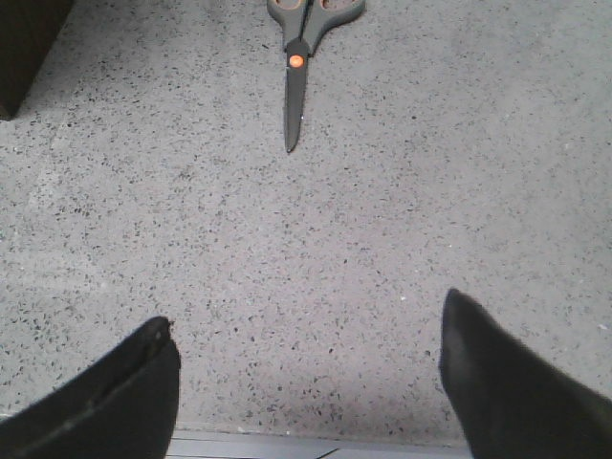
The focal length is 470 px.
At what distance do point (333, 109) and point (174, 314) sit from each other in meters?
0.18

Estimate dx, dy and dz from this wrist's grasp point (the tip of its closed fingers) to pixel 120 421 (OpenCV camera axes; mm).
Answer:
(-35, 4, -32)

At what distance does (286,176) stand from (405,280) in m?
0.10

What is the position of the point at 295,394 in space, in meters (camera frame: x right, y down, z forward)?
(-0.004, 0.088, 0.236)

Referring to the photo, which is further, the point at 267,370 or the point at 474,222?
the point at 474,222

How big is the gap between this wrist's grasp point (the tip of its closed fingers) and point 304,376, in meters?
0.13

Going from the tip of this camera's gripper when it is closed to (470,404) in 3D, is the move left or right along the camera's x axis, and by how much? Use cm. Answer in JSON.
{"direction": "right", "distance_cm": 3.2}

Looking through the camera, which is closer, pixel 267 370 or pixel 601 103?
pixel 267 370

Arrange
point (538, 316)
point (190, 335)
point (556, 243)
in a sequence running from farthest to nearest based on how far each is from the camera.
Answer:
point (556, 243)
point (538, 316)
point (190, 335)

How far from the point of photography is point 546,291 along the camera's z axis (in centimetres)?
28.2

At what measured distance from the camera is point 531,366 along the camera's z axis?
0.277 ft

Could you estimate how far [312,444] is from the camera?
0.22m

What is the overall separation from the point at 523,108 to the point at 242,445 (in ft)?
1.00

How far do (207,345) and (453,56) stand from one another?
0.29 metres

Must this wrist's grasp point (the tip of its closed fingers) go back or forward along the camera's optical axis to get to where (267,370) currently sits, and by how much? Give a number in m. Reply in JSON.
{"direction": "forward", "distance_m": 0.124}

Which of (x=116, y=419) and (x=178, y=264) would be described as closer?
(x=116, y=419)

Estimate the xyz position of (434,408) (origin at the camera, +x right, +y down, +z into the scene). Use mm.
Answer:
(67, 97, 241)

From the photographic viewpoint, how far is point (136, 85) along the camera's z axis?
0.33 metres

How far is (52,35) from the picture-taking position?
333 mm

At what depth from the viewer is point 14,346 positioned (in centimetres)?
23.2

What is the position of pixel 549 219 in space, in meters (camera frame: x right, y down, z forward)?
(0.161, 0.001, 0.310)

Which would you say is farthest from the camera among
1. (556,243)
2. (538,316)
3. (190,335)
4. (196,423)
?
(556,243)

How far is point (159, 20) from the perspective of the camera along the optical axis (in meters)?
0.36

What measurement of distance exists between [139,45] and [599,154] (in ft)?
1.13

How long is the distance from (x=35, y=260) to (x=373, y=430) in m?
0.20

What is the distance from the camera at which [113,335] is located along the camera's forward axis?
0.787 ft

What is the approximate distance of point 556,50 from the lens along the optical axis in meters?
0.40
